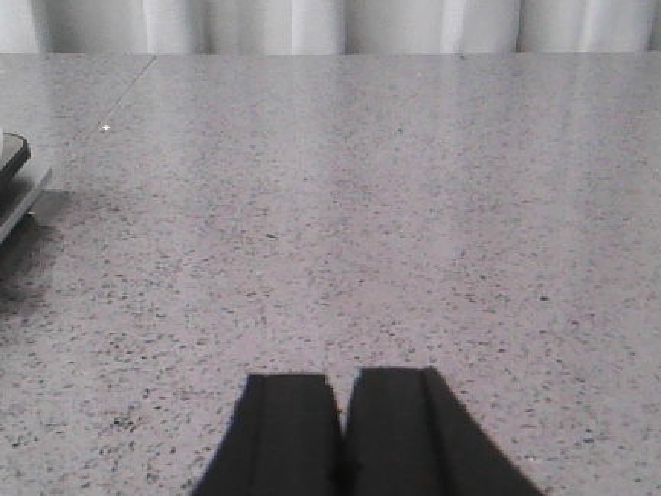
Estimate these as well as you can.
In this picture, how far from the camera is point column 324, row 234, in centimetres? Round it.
Roughly 36cm.
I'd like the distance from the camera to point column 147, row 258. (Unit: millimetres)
337mm, roughly.
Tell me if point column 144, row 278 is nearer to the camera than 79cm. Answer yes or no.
Yes
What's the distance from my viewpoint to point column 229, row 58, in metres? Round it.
It's roughly 0.66m from the lens.
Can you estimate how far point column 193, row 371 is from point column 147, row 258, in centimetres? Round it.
roughly 9cm
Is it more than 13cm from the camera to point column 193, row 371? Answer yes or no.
Yes
